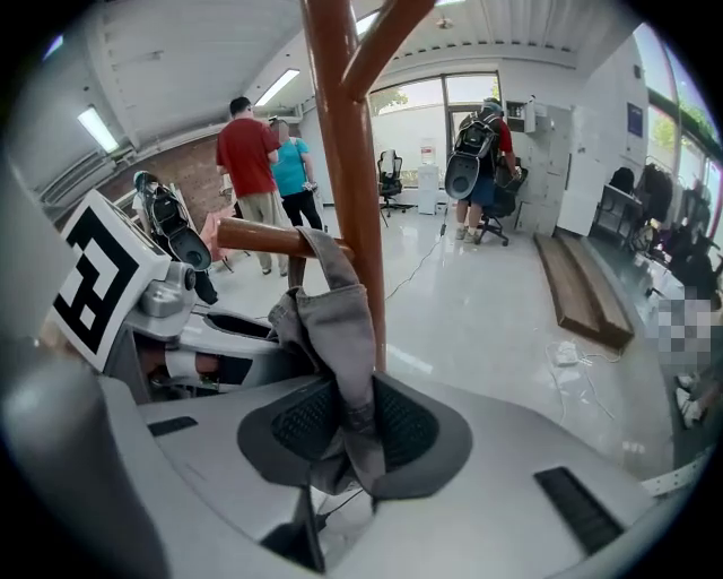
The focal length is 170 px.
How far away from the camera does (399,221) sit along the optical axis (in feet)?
9.20

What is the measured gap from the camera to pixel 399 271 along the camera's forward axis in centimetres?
162.8

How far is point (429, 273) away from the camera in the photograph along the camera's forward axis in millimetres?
1532

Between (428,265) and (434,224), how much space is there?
4.053 ft

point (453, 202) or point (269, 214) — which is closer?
point (269, 214)

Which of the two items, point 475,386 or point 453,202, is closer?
point 475,386

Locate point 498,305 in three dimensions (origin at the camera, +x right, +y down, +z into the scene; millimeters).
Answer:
(1041, 139, 1081)

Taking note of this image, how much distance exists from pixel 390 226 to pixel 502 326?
85.12 inches

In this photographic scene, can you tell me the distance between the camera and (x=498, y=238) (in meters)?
1.87

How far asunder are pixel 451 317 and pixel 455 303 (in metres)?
0.15

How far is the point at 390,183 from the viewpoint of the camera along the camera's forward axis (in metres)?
2.99

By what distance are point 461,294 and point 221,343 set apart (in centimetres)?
146.7

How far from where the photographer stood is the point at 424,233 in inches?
89.05

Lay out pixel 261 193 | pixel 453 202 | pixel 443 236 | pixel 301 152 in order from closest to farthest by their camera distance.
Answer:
1. pixel 261 193
2. pixel 301 152
3. pixel 443 236
4. pixel 453 202

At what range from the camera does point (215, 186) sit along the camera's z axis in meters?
2.50

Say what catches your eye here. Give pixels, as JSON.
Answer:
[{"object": "gray tote bag", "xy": [333, 329]}, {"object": "peg", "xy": [261, 238]}]

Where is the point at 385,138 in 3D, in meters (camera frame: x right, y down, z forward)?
(0.504, -3.049, 2.813)

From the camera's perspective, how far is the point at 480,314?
1060 millimetres
